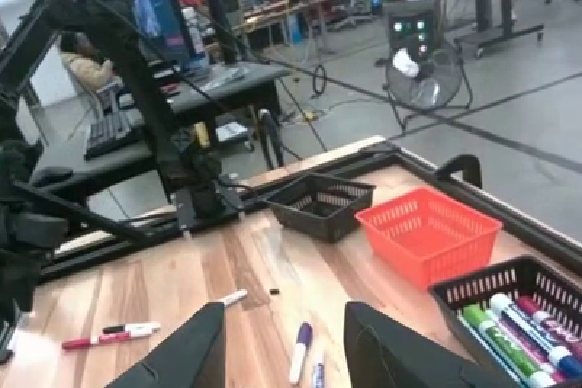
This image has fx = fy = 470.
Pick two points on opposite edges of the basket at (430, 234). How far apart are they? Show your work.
Actual size ≈ 13.1 cm
Edge pixels: (380, 256), (482, 215)
Size in pixels = √((482 − 380)² + (256 − 215)²) = 110 px
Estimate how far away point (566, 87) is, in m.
3.26
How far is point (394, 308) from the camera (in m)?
0.54
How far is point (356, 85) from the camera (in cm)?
453.8
